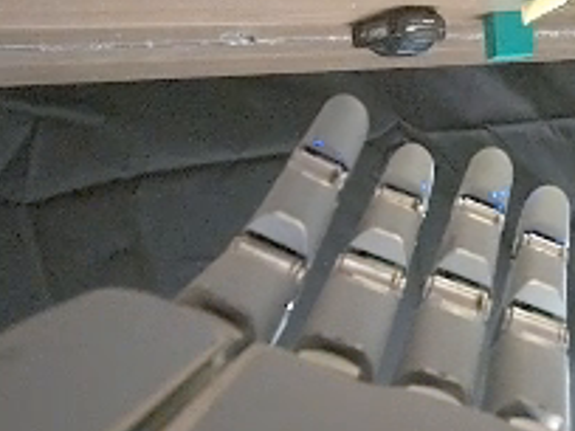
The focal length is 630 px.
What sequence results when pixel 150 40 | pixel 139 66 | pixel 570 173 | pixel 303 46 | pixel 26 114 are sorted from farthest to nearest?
pixel 570 173, pixel 26 114, pixel 139 66, pixel 303 46, pixel 150 40

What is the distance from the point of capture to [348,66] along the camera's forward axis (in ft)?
2.220

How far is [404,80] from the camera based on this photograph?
2.575 ft

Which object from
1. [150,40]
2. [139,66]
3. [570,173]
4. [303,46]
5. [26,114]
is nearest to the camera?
[150,40]

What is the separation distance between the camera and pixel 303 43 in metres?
0.502

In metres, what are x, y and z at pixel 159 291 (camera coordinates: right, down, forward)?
(-0.127, 0.078, 0.764)

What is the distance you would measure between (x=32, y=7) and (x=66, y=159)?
0.426 meters

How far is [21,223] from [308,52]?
0.354 meters

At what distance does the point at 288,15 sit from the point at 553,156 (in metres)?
0.576

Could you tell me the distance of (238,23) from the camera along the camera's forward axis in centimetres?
39.5

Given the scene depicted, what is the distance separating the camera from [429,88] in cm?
79.1

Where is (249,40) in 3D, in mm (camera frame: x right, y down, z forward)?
(-20, -109, 461)

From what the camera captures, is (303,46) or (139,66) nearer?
(303,46)

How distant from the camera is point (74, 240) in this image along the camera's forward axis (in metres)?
0.752

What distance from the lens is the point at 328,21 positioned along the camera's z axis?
1.301 ft

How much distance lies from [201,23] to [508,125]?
0.534m

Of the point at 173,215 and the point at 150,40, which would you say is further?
the point at 173,215

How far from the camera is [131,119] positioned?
2.441ft

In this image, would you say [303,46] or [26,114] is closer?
[303,46]

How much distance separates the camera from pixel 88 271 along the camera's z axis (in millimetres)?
757

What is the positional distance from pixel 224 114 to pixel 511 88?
1.193 ft

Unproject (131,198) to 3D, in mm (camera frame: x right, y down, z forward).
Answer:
(-150, -15, 752)

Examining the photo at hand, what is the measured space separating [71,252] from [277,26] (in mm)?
422
